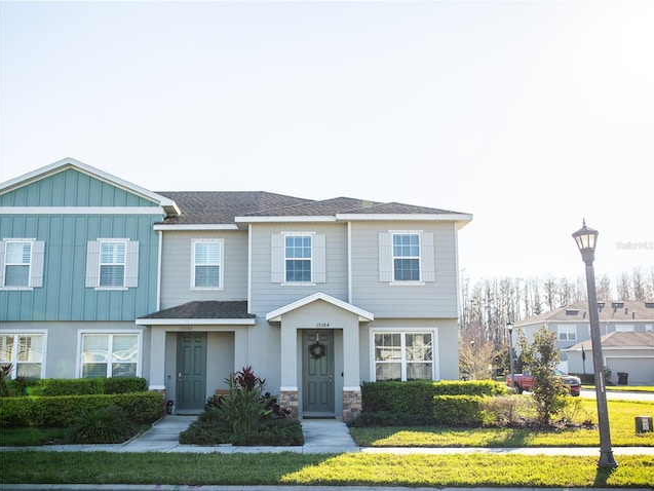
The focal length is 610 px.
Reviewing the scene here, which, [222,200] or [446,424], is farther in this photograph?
[222,200]

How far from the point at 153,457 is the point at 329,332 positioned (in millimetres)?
7728

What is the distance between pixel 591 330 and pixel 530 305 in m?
66.8

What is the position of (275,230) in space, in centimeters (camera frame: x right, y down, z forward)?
(-157, -45, 1872)

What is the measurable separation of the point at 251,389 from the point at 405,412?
167 inches

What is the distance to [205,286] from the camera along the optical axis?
1922cm

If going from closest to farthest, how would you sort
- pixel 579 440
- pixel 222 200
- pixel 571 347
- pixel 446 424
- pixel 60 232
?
pixel 579 440 → pixel 446 424 → pixel 60 232 → pixel 222 200 → pixel 571 347

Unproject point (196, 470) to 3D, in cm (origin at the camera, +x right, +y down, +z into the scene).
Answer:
(-223, 385, 1047)

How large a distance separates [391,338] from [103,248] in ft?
30.4

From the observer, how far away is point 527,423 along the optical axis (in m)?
15.4

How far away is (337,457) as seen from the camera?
11641mm

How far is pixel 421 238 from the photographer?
18612 millimetres

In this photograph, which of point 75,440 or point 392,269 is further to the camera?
point 392,269

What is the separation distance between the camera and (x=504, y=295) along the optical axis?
73768mm

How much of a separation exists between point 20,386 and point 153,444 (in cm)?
594

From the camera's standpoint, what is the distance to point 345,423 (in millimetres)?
16297

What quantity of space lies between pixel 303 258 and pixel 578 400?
854cm

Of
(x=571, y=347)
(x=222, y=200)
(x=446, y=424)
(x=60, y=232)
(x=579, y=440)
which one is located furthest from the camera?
(x=571, y=347)

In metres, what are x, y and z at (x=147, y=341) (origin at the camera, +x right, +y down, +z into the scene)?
(-5.43, 2.90, 18.53)

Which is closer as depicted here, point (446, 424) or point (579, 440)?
point (579, 440)

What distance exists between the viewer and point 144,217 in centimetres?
1907

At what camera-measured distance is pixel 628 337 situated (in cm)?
4458

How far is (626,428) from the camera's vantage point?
1542 cm
